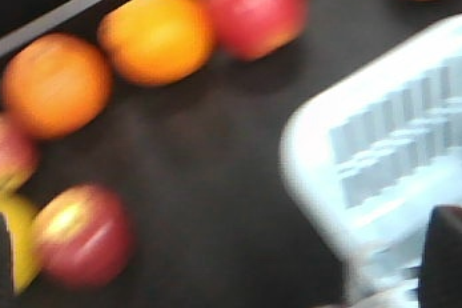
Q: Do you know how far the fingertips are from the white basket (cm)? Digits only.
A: 40.8
